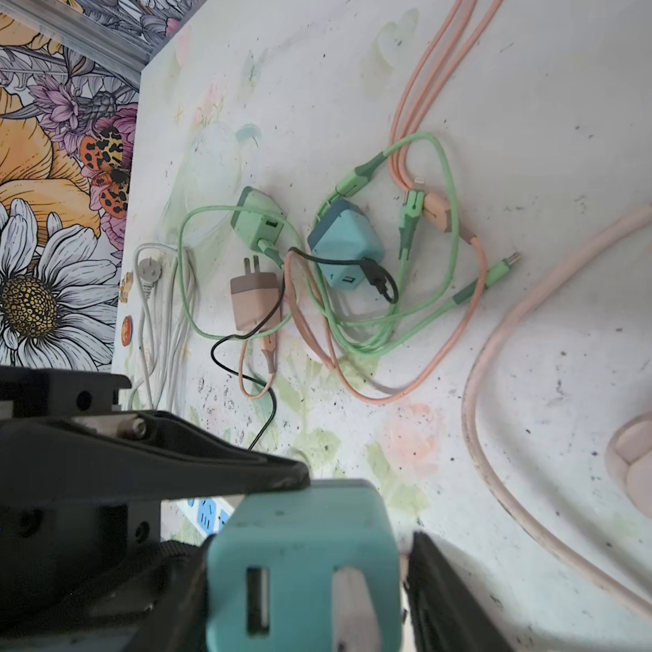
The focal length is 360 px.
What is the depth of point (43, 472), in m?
0.097
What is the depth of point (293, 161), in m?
0.332
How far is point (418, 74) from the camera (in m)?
0.240
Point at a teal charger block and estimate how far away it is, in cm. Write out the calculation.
Pixel: (292, 535)
Edge pixels: (207, 565), (399, 565)
Size in pixels = 399 - 207 = 192 px
True size ≈ 3.9 cm
Distance from the camera = focal length * true size / size in pixels = 360 * 3.9 / 192 = 7.3 cm
